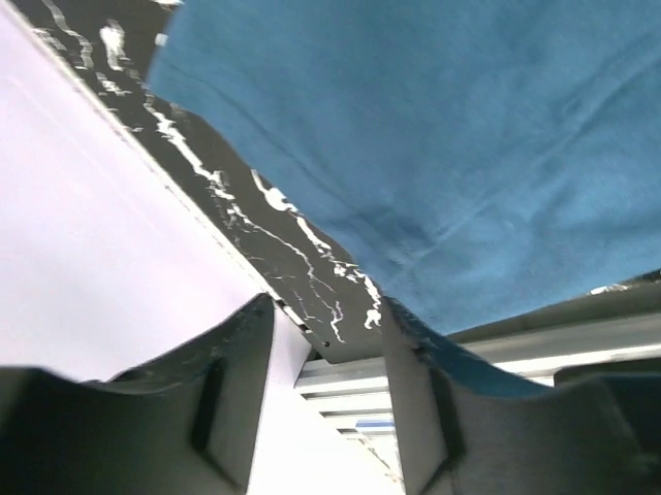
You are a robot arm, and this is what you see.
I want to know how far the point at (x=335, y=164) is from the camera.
199 millimetres
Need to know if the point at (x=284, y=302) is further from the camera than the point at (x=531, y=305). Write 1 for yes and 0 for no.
1
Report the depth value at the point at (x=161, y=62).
195 millimetres
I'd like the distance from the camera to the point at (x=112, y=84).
213 millimetres
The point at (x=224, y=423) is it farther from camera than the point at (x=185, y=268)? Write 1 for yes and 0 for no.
0
